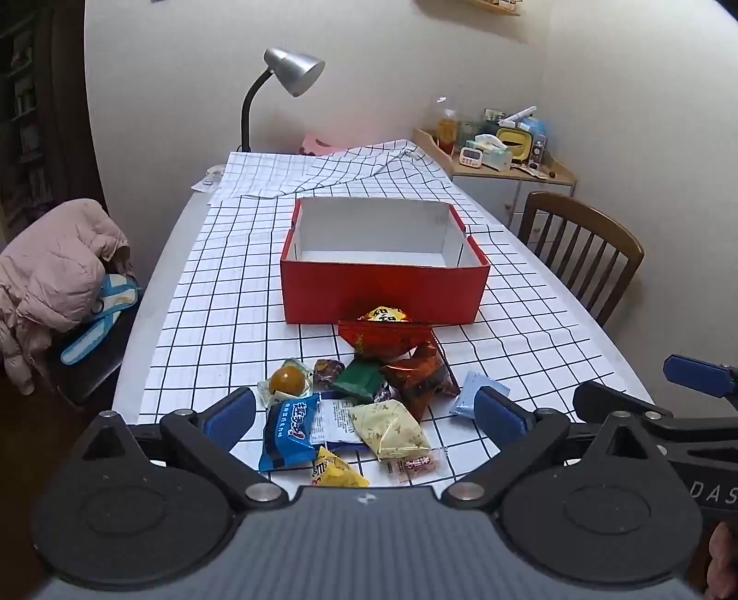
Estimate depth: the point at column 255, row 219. 75.0cm.
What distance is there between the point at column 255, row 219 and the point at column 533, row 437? 77.3cm.
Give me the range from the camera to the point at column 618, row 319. 106.7cm.
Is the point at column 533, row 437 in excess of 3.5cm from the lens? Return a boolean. True
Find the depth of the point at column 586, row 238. 102.4cm.
